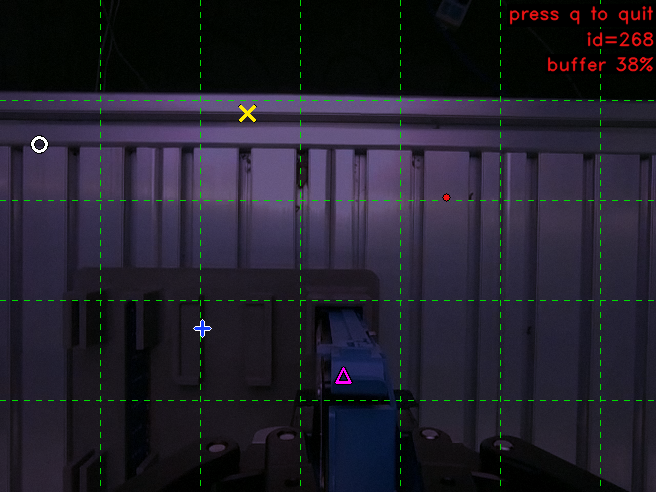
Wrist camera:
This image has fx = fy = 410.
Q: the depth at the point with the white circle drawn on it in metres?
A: 0.282
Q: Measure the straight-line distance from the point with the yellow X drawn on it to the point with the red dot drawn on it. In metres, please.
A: 0.149
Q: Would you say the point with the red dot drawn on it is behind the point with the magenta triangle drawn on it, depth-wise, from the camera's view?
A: yes
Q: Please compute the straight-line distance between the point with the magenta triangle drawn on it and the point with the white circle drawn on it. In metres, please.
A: 0.281
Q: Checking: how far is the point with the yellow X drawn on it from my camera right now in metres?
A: 0.280
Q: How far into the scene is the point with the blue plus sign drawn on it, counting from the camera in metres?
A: 0.269
